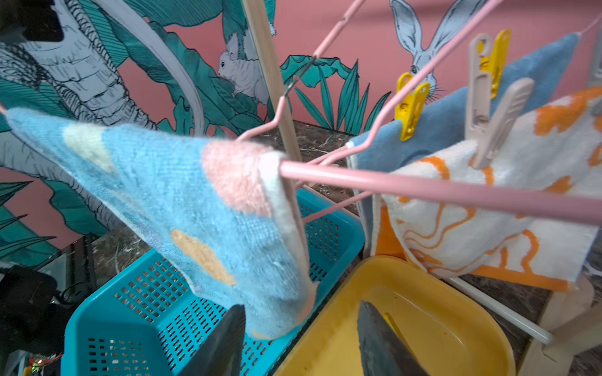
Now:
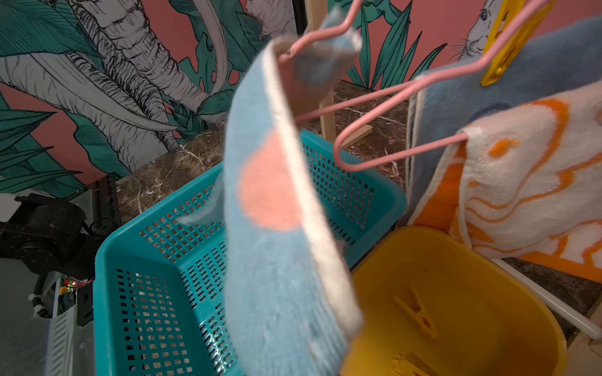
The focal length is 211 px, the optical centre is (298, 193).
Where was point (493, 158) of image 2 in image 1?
[403, 203]
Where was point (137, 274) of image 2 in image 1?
[112, 341]
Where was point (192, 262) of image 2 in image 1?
[171, 319]
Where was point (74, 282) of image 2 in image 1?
[41, 360]
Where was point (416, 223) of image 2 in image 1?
[377, 253]
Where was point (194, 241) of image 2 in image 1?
[173, 296]
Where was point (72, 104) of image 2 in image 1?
[50, 171]
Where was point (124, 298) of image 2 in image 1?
[95, 370]
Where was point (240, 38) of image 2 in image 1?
[215, 97]
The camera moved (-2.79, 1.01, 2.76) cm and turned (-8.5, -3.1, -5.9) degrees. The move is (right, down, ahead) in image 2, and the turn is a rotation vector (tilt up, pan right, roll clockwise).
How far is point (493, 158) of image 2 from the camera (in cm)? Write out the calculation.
Match in image 1: (403, 203)
Lens distortion: small
With the camera's turn undone = (403, 203) rotated by (8.5, 3.1, 5.9) degrees = (418, 183)
Disparity in x = 418 - 493 = -75 px
Pixels from centre = 418 - 298 = 120 px
Depth = (focal length * move right - pixels from centre * move ahead) / disparity = (211 * (-2.79) - 120 * 2.76) / (-75) = (-588.69 - 331.2) / (-75) = -919.89 / (-75) = 12.3 cm
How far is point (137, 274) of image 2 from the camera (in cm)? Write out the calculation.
Match in image 1: (112, 341)
Lens distortion: small, but non-square pixels can throw off triangulation
Depth by eye: about 30.6 cm
